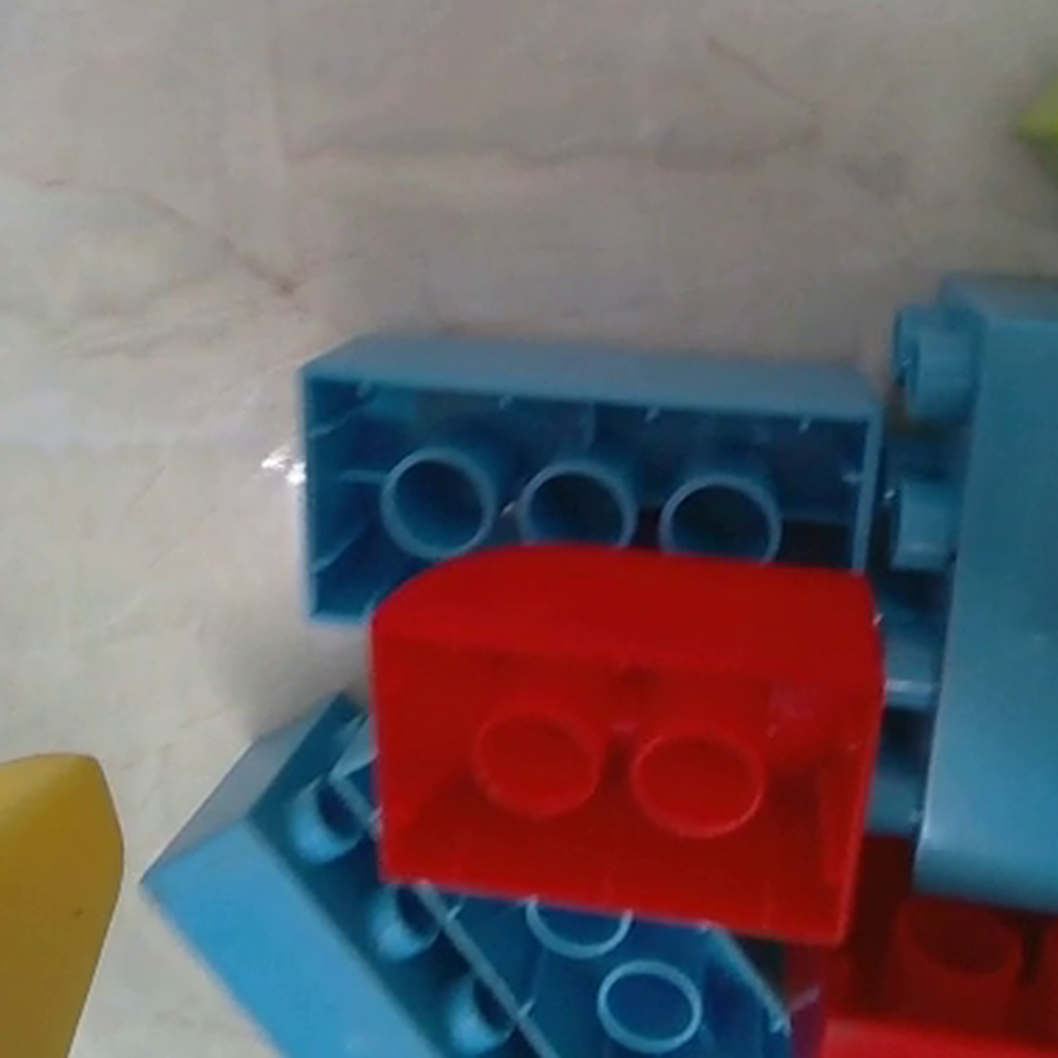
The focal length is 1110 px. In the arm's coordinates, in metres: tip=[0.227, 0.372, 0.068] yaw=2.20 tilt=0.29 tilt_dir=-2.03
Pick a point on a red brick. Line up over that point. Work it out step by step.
Red brick: pixel (628, 710)
Where the gripper would land: (617, 726)
Error right in the picture: about 0.001 m
Error up in the picture: about 0.001 m
Picture right, in the arm's axes = (cos(yaw), sin(yaw)) = (cos(2.20), sin(2.20)) = (-0.589, 0.808)
Picture up, in the arm's axes = (-sin(yaw), cos(yaw)) = (-0.808, -0.589)
Move = error right * picture right + error up * picture up = 0.001 * (-0.589, 0.808) + 0.001 * (-0.808, -0.589) = (-0.001, 0.000) m
Goal = tip + move = (0.227, 0.372) + (-0.001, 0.000) = (0.226, 0.372) m
Length of the move = sqrt((-0.001)^2 + 0.000^2) = 0.001 m
Lined up already (within 0.02 m)? 0.001 < 0.02, so yes
